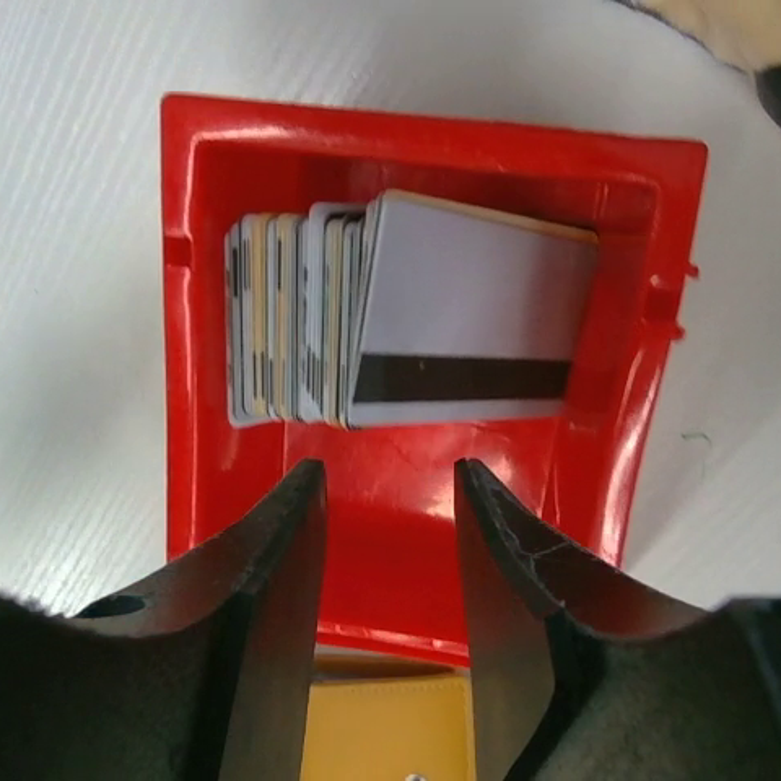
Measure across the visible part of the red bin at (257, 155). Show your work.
Actual span ≈ 11.7 cm
Edge pixels: (168, 365), (651, 408)
Span in pixels = √((651 - 168)² + (408 - 365)²) = 485 px
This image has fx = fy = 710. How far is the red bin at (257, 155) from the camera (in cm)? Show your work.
Depth = focal length · actual span / span in pixels = 710 · 11.7 / 485 = 17.1 cm
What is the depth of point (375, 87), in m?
0.219
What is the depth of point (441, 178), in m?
0.170
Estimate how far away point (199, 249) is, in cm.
16.6
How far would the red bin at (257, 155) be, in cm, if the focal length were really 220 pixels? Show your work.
Depth = focal length · actual span / span in pixels = 220 · 11.7 / 485 = 5.3 cm
